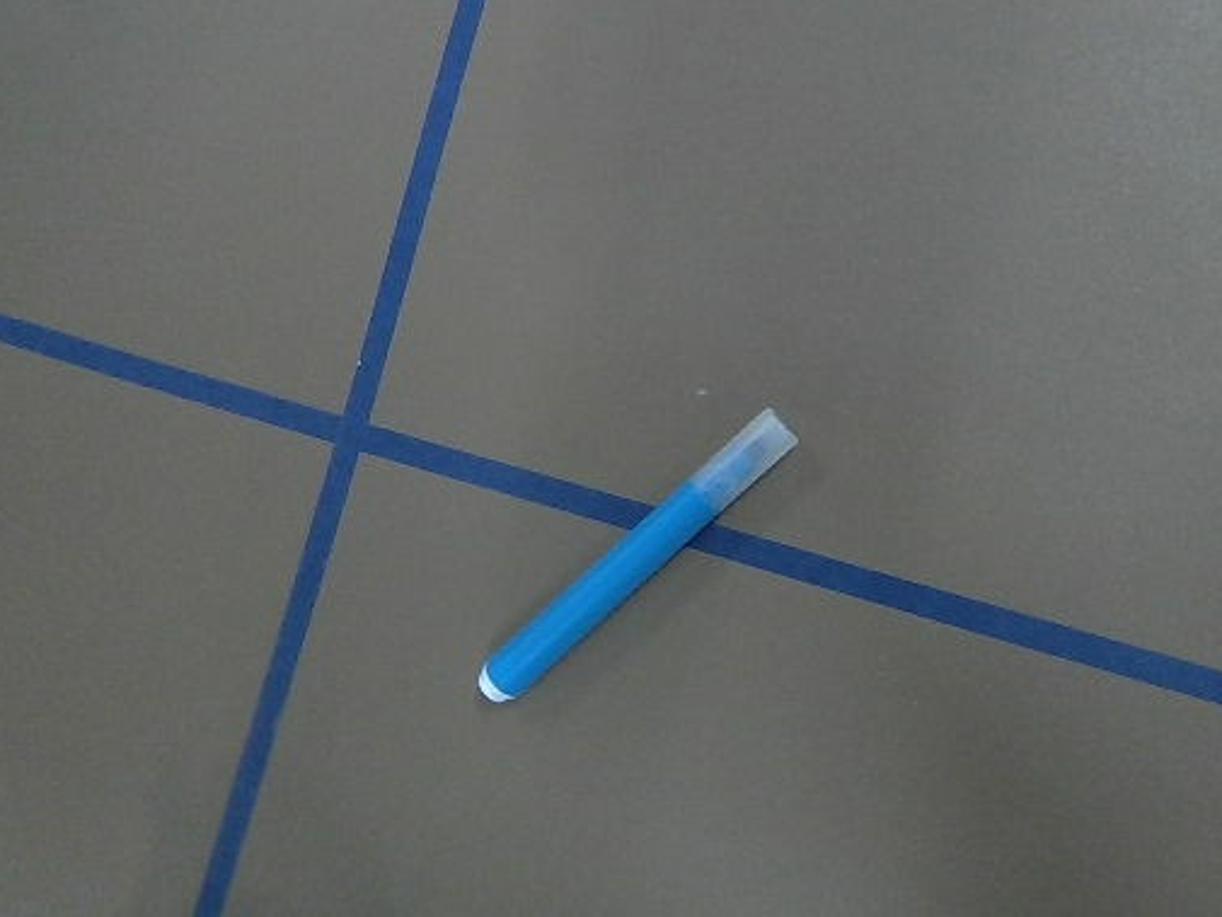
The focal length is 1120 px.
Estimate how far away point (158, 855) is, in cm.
38.9
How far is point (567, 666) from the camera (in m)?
0.376
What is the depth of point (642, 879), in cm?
36.5
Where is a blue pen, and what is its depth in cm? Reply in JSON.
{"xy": [753, 451], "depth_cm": 36.5}
